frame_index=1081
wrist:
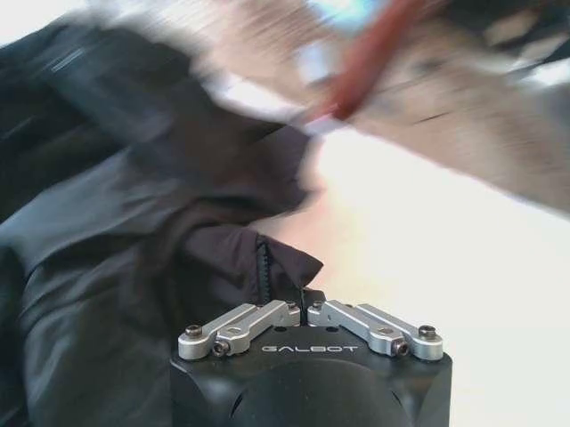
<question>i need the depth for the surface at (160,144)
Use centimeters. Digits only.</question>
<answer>35.6</answer>
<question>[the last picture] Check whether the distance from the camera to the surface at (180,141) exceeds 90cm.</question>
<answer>No</answer>
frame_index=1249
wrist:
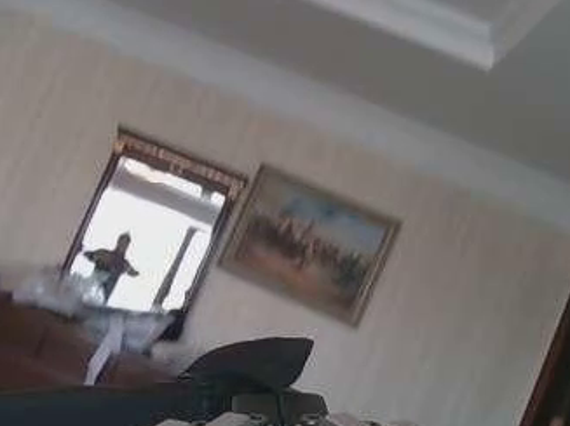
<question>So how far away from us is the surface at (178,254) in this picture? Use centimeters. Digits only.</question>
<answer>357.3</answer>
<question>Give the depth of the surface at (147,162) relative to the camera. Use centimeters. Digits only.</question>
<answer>363.0</answer>
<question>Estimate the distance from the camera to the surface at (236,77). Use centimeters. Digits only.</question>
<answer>376.4</answer>
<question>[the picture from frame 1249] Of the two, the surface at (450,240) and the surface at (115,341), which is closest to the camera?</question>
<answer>surface at (115,341)</answer>
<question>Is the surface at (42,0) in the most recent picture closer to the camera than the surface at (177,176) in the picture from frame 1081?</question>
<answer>No</answer>
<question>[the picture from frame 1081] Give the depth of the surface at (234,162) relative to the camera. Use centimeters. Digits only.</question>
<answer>40.1</answer>
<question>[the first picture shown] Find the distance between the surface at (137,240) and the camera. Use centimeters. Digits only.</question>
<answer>29.7</answer>
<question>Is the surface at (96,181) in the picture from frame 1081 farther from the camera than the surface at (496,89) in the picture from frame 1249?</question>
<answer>No</answer>
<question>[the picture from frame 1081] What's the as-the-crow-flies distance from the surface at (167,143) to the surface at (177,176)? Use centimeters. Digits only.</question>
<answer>3.4</answer>
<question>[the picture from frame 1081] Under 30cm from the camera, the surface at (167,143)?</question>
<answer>No</answer>
